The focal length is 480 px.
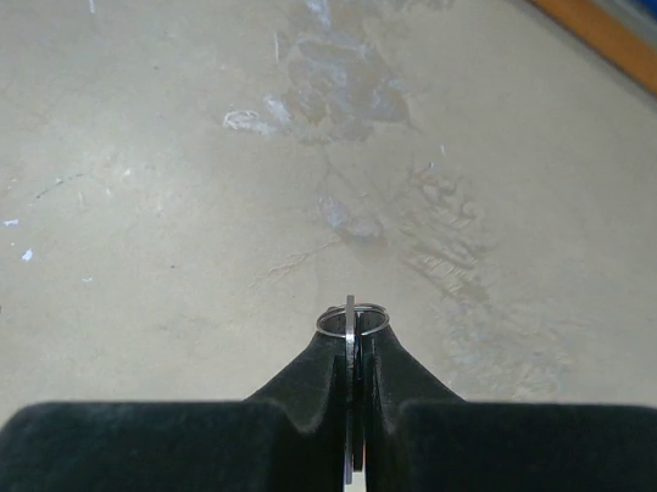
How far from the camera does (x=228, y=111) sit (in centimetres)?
30.5

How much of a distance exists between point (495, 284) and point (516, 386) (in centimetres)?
6.8

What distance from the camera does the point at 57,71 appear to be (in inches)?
11.92

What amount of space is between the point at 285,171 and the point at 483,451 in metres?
0.28

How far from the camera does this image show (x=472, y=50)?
1.028 ft

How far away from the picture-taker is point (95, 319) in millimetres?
293

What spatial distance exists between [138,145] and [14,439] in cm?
29.3

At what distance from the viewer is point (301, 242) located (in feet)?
0.99

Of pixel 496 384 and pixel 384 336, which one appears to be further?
pixel 496 384

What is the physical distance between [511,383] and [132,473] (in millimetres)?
307

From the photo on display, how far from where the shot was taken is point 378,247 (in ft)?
0.99

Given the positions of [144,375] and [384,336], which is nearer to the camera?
[384,336]

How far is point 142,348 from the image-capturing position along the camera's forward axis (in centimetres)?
29.3

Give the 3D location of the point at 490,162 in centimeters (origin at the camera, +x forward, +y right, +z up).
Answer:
(30.9, 10.6, 5.4)

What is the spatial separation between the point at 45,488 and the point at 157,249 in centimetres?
28.0

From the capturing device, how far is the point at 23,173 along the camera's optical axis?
0.30 metres

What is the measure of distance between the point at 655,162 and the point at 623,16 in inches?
3.93

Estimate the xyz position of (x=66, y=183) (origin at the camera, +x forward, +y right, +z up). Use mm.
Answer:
(298, -157, 38)

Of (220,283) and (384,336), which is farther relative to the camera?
(220,283)

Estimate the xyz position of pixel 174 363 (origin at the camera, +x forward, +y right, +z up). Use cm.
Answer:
(29.3, -9.3, -7.1)

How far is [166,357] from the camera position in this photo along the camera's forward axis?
11.54 inches
